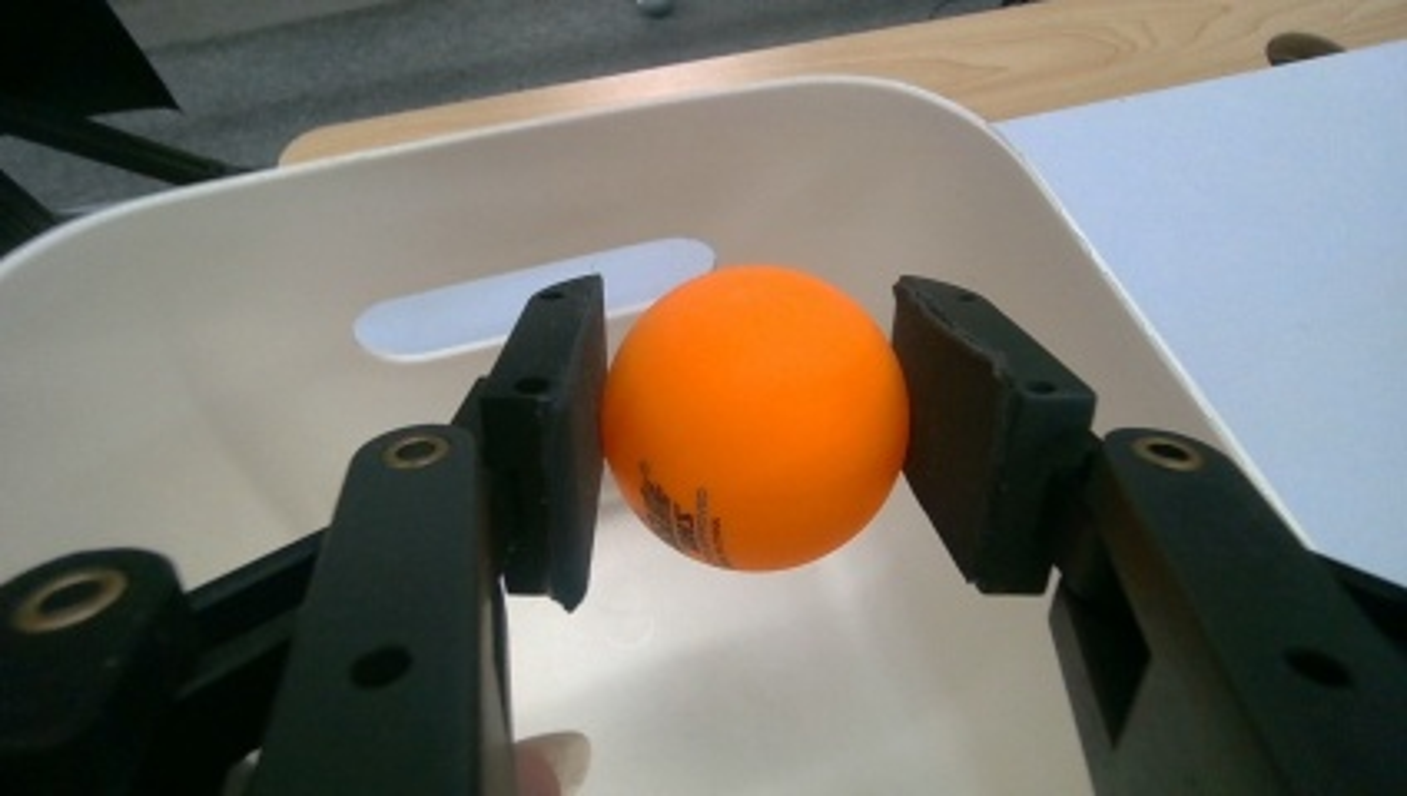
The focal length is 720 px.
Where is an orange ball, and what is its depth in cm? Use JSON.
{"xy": [754, 406], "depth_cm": 9.7}
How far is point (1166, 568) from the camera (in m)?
0.061
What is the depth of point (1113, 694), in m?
0.071
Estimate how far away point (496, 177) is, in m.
0.134
